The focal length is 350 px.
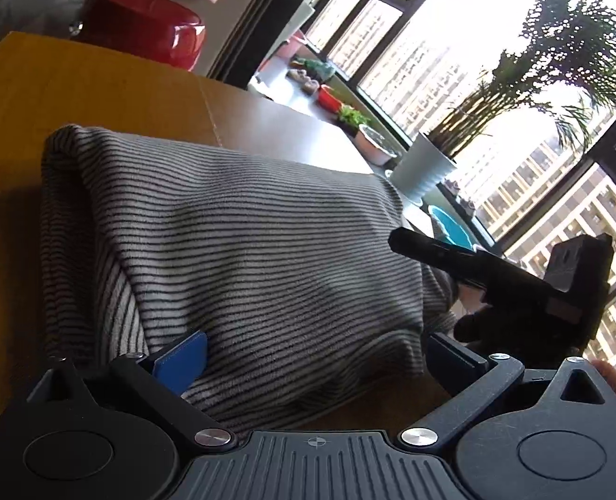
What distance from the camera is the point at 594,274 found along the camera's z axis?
208 millimetres

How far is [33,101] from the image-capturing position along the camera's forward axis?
0.208m

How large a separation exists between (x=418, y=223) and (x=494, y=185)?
99.7 centimetres

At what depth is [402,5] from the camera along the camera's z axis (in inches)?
104.64

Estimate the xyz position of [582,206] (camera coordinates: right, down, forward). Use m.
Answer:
(1.658, -0.264, 1.637)

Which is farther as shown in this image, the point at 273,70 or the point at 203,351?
the point at 273,70

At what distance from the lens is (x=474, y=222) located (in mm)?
2136

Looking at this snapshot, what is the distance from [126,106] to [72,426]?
1.005 ft

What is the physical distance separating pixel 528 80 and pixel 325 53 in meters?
2.448

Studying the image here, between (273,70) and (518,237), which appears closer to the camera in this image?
(518,237)

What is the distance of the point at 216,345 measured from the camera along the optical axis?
0.148 metres

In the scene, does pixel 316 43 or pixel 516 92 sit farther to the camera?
pixel 316 43

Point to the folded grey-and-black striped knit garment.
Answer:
[244, 260]

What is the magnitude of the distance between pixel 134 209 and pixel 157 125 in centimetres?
17.2

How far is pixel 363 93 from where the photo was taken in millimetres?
2994

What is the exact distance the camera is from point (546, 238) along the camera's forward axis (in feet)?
5.989

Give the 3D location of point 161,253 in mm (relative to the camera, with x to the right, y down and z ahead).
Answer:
(-68, 1, 154)

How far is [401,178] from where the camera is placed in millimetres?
2150
